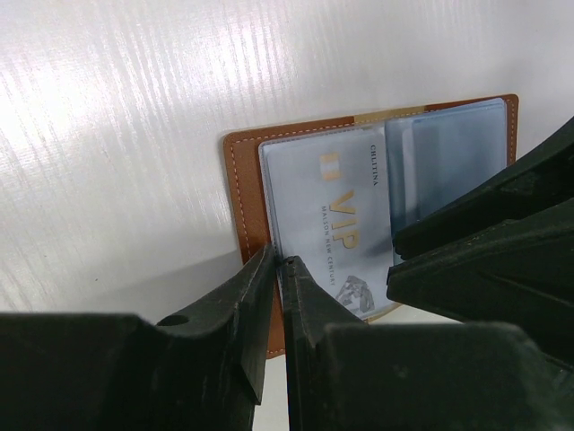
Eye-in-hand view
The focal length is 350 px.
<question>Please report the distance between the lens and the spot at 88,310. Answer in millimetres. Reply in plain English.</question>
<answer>The distance from the camera to the spot at 88,310 is 131 millimetres.</answer>
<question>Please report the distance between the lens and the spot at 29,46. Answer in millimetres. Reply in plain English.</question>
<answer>From the viewpoint of this photo, the spot at 29,46 is 109 millimetres away.</answer>
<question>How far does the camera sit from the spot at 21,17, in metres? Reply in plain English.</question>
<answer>The spot at 21,17 sits 0.107 metres from the camera.</answer>
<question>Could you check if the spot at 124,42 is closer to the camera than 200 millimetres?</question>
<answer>yes</answer>
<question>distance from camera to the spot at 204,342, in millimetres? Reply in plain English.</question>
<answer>The spot at 204,342 lies at roughly 55 millimetres from the camera.</answer>
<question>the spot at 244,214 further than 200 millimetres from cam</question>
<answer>no</answer>
